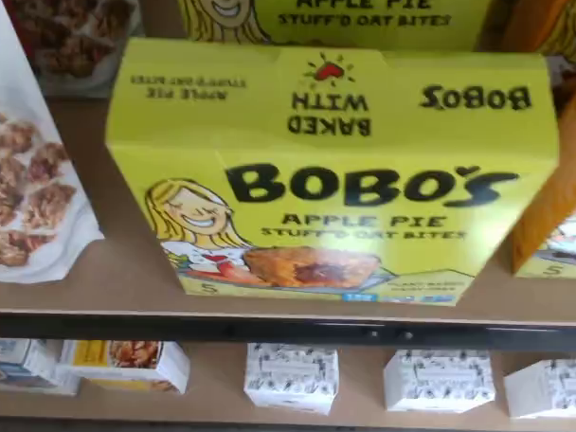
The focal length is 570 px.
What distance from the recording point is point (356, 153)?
0.20 meters

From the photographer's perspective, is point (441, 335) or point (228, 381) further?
point (228, 381)

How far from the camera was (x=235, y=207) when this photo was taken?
0.743 ft

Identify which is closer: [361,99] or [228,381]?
[361,99]

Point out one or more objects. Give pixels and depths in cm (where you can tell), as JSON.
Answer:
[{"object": "green box", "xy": [337, 171], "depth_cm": 20.2}, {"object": "white granola bag", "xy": [29, 191], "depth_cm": 28.2}, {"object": "orange box", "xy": [554, 181]}]

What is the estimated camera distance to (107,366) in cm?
76.6

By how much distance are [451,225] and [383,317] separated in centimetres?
10.7

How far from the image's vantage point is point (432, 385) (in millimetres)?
753

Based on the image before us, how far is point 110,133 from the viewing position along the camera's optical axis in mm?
199

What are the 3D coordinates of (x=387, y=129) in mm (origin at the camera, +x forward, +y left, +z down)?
(196, -34, -30)

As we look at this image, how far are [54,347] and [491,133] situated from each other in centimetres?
80.1

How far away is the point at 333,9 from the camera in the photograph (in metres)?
0.29

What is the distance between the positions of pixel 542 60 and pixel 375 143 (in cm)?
6.9

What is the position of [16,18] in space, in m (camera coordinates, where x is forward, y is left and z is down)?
(0.337, 0.157, -0.114)

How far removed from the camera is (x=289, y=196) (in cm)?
21.7

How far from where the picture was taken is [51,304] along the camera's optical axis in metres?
0.33

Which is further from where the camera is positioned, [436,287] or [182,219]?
[436,287]

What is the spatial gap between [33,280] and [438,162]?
244 mm
